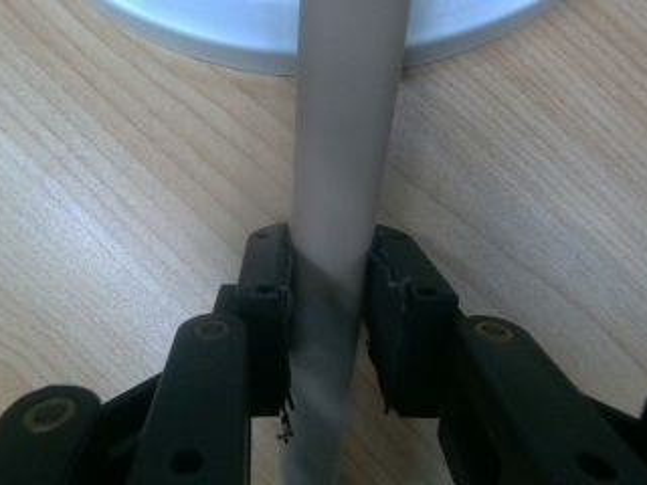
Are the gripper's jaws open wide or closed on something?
The jaws are closed around something.
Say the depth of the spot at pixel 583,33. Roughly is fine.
119mm
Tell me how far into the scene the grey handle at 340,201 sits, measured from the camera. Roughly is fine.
78mm
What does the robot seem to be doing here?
Gripping a pale grey rod
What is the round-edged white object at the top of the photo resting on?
It is resting on a light wood-grain surface.
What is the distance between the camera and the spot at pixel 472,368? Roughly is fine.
66mm
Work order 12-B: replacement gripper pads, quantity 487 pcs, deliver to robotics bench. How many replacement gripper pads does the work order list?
487 pcs
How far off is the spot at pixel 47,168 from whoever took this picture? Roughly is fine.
111mm
